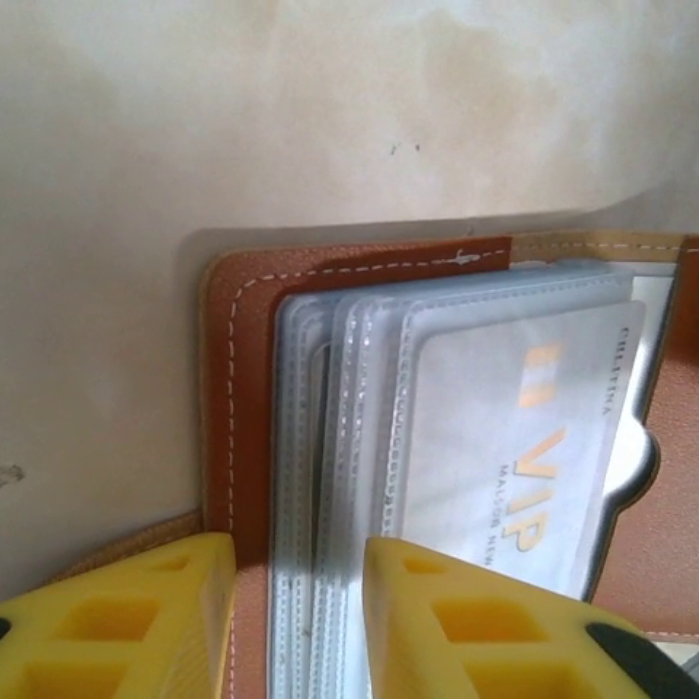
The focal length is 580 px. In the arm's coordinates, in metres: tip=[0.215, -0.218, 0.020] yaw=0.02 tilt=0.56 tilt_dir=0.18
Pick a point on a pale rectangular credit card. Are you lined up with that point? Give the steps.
Pale rectangular credit card: at (511, 437)
Spot straight below the gripper: (296, 563)
Gap right in the image ≈ 0.039 m
Gap up in the image ≈ 0.016 m
Image right, in the arm's axes = (cos(yaw), sin(yaw)) = (cos(0.02), sin(0.02)) = (1.000, 0.020)
Image up, in the arm's axes = (-sin(yaw), cos(yaw)) = (-0.020, 1.000)
Move = gap right · image right + gap up · image up = 0.039 · (1.000, 0.020) + 0.016 · (-0.020, 1.000) = (0.039, 0.017) m
Target = tip + move = (0.215, -0.218) + (0.039, 0.017) = (0.254, -0.201) m
Distance to move = √(0.039² + 0.017²) = 0.043 m
Lined up (within 0.02 m)? 0.043 ≥ 0.02, so no
